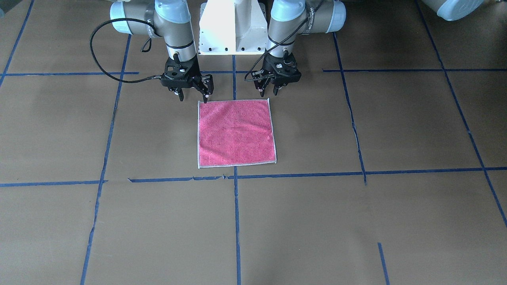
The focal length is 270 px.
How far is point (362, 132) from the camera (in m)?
0.92
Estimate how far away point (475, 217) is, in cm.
81.3
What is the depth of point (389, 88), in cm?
100.3
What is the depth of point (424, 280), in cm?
73.8
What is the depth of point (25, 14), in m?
1.06
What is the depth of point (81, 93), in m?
0.93
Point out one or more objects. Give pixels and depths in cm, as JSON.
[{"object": "pink towel with grey edge", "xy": [231, 132], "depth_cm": 88.8}]
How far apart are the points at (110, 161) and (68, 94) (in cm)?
30.1
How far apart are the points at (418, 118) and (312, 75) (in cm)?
39.6
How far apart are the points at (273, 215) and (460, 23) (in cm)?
113.6
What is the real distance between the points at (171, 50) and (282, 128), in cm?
41.4
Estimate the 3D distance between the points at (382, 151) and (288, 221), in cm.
38.7
